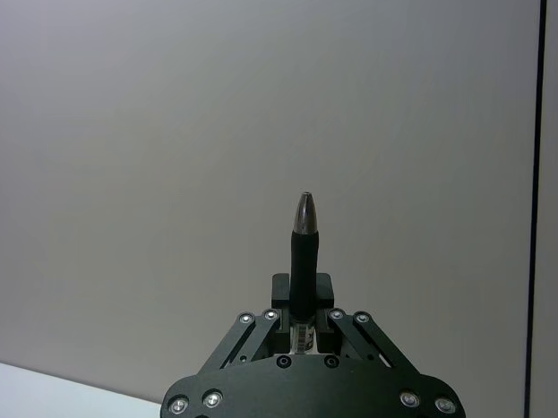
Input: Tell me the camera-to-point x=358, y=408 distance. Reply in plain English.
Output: Maybe 98 mm.
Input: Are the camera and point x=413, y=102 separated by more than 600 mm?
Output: No.
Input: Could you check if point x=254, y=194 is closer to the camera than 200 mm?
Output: No.
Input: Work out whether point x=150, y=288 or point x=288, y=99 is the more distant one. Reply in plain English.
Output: It's point x=150, y=288.
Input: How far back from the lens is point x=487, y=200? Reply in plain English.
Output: Around 302 mm.
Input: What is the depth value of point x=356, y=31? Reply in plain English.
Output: Looks like 318 mm.
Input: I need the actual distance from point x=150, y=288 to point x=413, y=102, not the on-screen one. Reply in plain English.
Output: Close to 378 mm.
